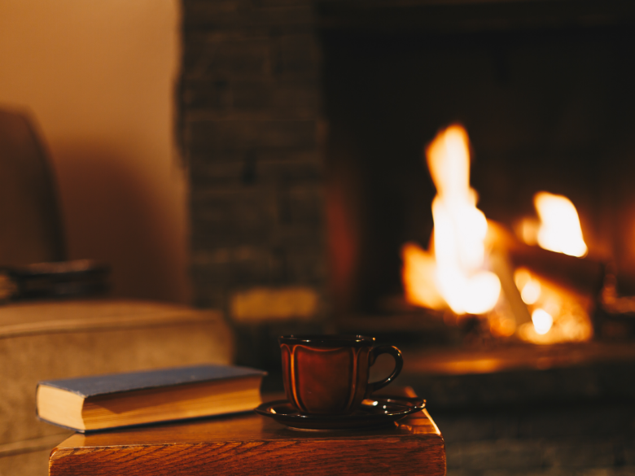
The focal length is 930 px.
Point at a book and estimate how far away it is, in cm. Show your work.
Position in the image: (148, 396)
Opposite edges: (37, 406), (260, 385)
Size in the image = sqrt((260 - 37)**2 + (406 - 385)**2) = 224 px
Actual size ~ 20.7 cm
Depth = focal length * actual size / size in the image = 930 * 20.7 / 224 = 85.9 cm
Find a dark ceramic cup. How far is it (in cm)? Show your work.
Position in the image: (332, 371)
Opposite edges: (284, 375), (401, 364)
Size in the image = sqrt((401 - 284)**2 + (375 - 364)**2) = 118 px
Actual size ~ 10.1 cm
Depth = focal length * actual size / size in the image = 930 * 10.1 / 118 = 79.6 cm
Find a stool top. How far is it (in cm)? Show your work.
Position in the image: (244, 456)
Opposite edges: (48, 463), (443, 447)
Size in the image = sqrt((443 - 48)**2 + (463 - 447)**2) = 395 px
Actual size ~ 32.3 cm
Depth = focal length * actual size / size in the image = 930 * 32.3 / 395 = 76.0 cm
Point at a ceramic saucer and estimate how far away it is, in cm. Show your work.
Position in the image: (345, 421)
Opposite edges: (259, 413), (425, 407)
Size in the image = sqrt((425 - 259)**2 + (413 - 407)**2) = 166 px
Actual size ~ 14.4 cm
Depth = focal length * actual size / size in the image = 930 * 14.4 / 166 = 80.7 cm
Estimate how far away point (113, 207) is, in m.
2.037
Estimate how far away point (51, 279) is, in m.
1.500
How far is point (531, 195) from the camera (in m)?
1.883
